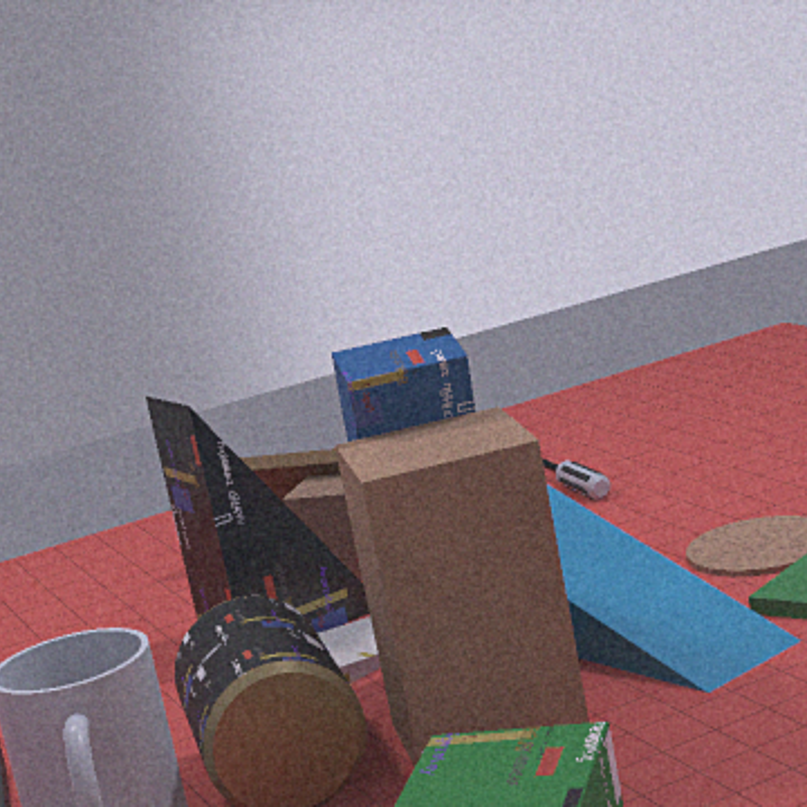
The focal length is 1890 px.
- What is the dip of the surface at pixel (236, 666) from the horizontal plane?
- 20°
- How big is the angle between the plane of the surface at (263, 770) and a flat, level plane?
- 90°
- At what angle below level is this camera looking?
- 13°
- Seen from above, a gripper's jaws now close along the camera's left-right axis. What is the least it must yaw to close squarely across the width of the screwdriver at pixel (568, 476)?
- 18°
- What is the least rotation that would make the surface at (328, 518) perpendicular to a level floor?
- 0°
